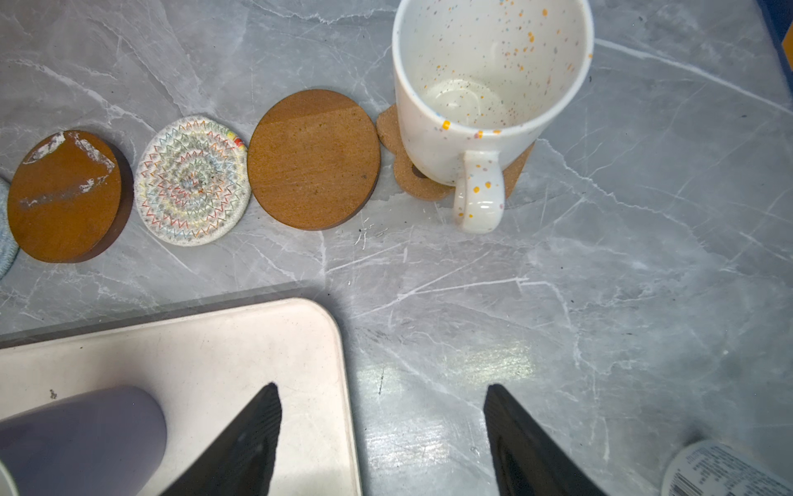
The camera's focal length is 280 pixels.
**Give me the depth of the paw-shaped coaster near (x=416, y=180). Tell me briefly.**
Estimated at 219mm.

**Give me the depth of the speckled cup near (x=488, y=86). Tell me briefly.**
Estimated at 210mm.

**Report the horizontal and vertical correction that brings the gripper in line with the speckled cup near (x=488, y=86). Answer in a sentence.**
It needs 79mm to the right and 90mm up.

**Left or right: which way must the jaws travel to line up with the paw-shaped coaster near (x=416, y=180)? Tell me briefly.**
The paw-shaped coaster near (x=416, y=180)? right.

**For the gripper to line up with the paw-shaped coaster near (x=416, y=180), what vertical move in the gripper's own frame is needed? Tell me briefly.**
Just 28mm up.

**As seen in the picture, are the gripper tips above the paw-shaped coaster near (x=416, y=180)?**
No.

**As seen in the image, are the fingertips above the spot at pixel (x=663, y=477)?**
Yes.

